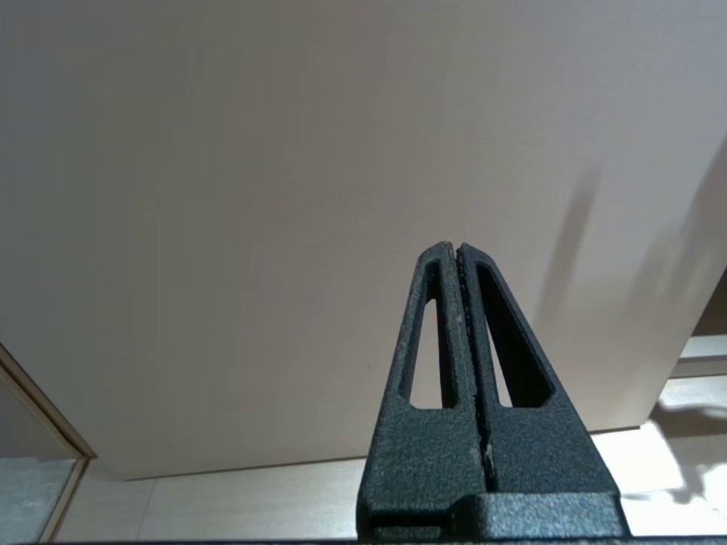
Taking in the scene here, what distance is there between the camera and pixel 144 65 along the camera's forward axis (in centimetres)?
43.0

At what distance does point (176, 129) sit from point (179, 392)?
39.3 cm

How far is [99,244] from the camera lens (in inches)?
21.45

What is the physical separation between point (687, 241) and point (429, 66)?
39.5cm

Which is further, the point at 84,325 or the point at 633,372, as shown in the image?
the point at 633,372

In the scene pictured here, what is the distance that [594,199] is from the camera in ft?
1.73

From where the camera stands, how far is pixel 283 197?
1.685ft

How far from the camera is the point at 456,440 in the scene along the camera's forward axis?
76mm

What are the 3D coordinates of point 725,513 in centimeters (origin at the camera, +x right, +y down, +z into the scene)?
(58.5, 39.1, 73.4)

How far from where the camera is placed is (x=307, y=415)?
0.76 m

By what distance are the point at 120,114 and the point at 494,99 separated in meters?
0.34

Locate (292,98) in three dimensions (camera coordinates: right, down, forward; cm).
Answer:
(-6.3, -15.6, 45.0)

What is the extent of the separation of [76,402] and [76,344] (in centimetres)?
12.5

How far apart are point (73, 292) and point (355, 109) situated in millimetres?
386

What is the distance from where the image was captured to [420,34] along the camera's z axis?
0.42 meters

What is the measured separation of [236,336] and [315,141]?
0.947 ft

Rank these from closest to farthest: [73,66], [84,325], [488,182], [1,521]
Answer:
1. [73,66]
2. [488,182]
3. [84,325]
4. [1,521]

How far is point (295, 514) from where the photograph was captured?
790 millimetres

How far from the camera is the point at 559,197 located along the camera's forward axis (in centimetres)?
52.5

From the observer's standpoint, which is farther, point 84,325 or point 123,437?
point 123,437

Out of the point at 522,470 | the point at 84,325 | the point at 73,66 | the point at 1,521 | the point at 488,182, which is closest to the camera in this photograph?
the point at 522,470

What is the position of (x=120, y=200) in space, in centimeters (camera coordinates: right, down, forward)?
(-24.0, -7.1, 51.2)

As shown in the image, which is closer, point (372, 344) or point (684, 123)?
point (684, 123)
